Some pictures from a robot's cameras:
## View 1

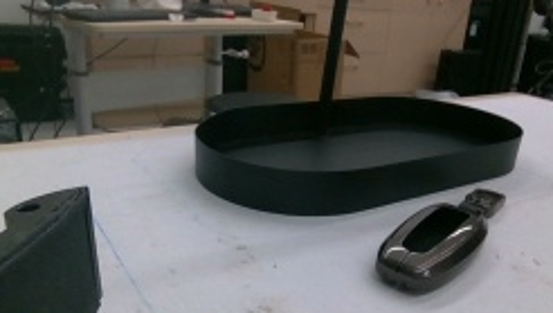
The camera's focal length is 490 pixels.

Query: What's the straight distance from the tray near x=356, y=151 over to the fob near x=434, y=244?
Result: 18.3 cm
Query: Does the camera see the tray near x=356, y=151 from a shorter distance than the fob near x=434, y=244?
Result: no
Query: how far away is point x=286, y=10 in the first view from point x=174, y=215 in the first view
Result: 216.5 cm
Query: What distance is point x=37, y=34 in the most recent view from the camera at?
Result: 253.2 cm
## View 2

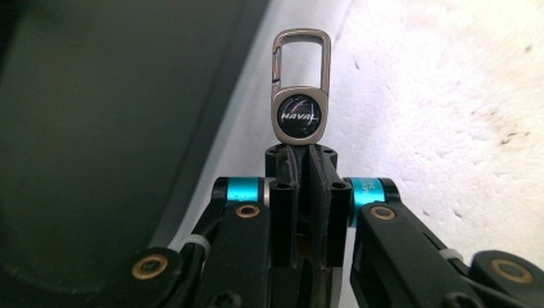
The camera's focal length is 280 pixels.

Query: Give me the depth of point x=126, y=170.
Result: 14.7 cm
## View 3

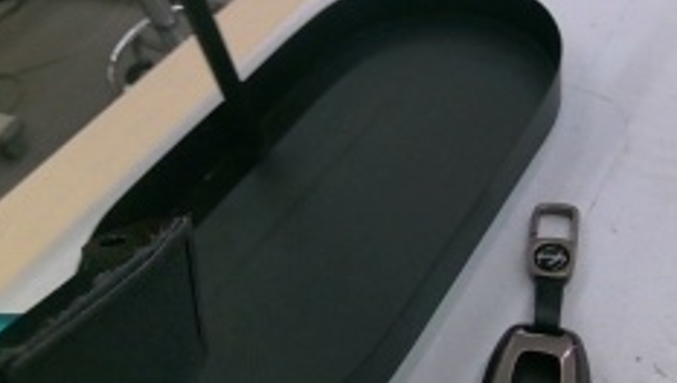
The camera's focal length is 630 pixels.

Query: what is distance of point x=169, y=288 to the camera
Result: 8.5 cm
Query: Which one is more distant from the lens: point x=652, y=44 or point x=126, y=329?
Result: point x=652, y=44
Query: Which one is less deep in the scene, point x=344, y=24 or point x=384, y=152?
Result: point x=384, y=152
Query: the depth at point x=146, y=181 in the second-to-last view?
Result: 14.6 cm
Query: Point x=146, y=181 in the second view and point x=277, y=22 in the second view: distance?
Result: 10.4 cm
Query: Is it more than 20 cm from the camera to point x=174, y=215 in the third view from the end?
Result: yes
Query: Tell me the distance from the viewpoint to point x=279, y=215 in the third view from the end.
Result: 30.3 cm
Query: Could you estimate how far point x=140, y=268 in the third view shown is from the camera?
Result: 7.9 cm
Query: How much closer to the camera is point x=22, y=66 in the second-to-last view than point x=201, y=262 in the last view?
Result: 16.7 cm
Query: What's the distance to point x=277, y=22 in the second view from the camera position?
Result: 13.4 cm
